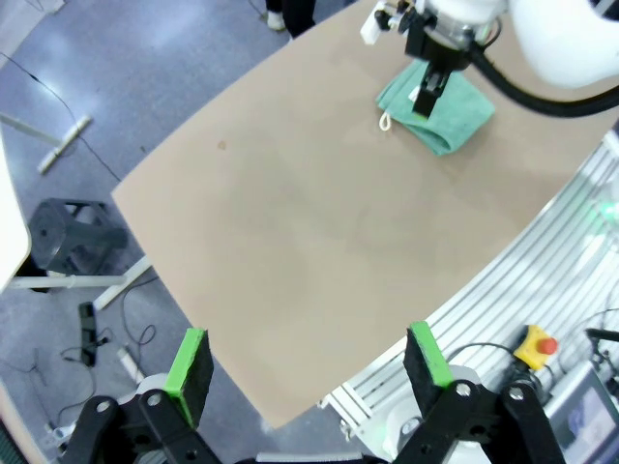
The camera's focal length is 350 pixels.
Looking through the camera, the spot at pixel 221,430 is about 1.50 m away.
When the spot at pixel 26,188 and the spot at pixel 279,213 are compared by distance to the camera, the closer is the spot at pixel 279,213.
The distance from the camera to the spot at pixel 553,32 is 0.21 m.
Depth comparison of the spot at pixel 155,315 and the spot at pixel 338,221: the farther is the spot at pixel 155,315.
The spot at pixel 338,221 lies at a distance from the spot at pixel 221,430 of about 1.39 m.
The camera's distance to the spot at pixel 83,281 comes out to 1.28 m.
